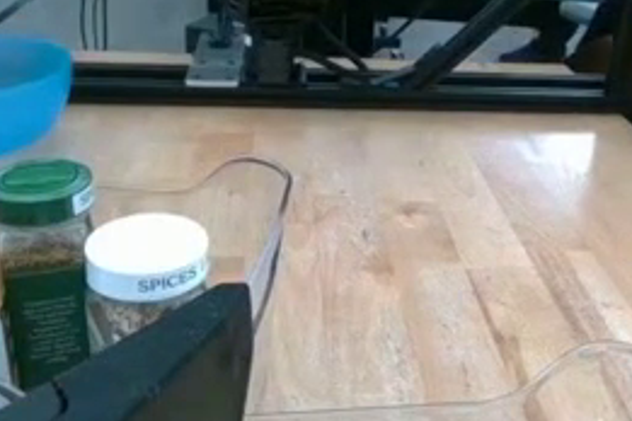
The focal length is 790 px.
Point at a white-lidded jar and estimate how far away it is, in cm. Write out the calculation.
Location: (146, 252)
Endpoints: (92, 292), (207, 234)
Apparent size = sqrt((207 - 92)**2 + (292 - 234)**2) = 129 px
Real size ~ 4.5 cm
Depth = focal length * real size / apparent size = 790 * 4.5 / 129 = 27.6 cm
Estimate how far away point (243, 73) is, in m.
0.771
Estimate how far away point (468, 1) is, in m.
1.051
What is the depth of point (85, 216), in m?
0.338
